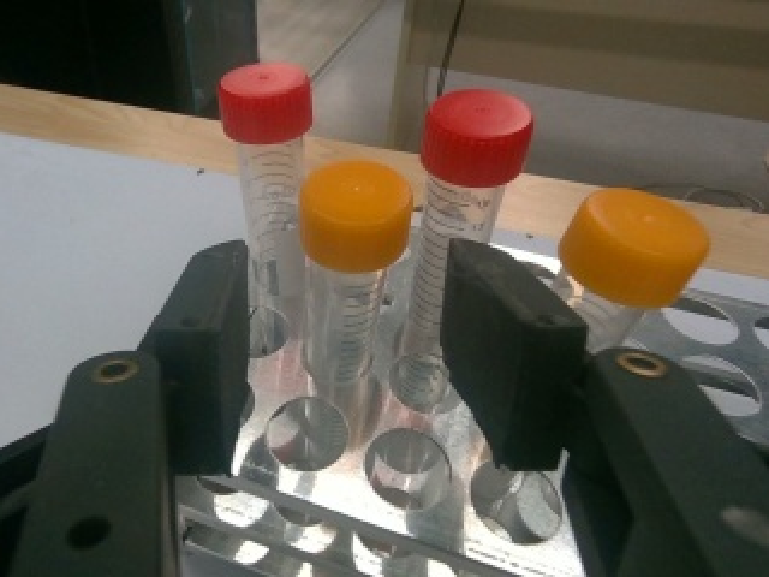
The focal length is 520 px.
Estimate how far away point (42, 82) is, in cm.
130.3
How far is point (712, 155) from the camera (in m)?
1.761
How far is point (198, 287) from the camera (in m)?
0.088
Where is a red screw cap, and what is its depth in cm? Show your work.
Pixel: (265, 104)
Edge pixels: (219, 103), (311, 103)
Apparent size = 311 - 219 = 92 px
Real size ≈ 2.0 cm
Depth = focal length × real size / apparent size = 520 × 2.0 / 92 = 11.3 cm
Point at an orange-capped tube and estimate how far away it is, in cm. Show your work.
Pixel: (633, 246)
Edge pixels: (575, 217), (662, 304)
Apparent size = √((662 - 575)² + (304 - 217)²) = 123 px
Real size ≈ 2.0 cm
Depth = focal length × real size / apparent size = 520 × 2.0 / 123 = 8.5 cm
